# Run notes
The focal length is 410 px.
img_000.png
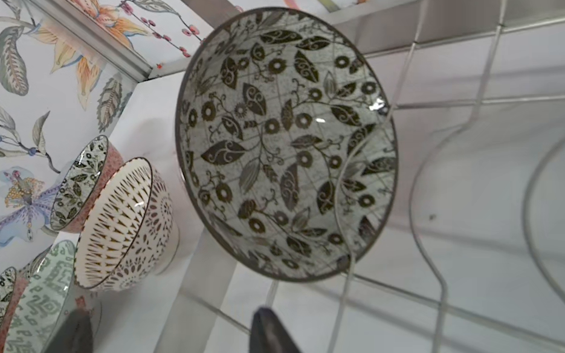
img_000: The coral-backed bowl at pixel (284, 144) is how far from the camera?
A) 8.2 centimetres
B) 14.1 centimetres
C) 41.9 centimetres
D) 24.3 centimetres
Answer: D
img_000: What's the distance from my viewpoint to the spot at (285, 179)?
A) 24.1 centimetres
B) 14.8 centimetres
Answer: A
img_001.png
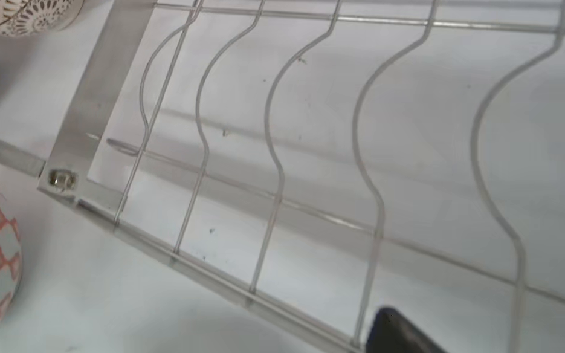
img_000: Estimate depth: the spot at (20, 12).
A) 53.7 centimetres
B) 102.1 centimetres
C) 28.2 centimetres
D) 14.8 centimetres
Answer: A
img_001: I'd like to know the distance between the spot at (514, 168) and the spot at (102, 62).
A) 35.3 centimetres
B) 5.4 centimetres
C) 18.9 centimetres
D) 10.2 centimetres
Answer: C
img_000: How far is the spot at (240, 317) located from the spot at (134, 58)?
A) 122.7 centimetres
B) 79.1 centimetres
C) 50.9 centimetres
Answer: C
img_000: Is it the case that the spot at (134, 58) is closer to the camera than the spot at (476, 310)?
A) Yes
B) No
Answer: B
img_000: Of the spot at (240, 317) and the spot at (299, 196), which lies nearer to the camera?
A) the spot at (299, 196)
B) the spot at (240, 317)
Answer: A
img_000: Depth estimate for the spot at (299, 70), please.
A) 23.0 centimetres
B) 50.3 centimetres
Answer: A
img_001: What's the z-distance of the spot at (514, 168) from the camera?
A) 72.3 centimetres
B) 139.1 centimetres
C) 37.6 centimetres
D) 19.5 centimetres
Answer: D
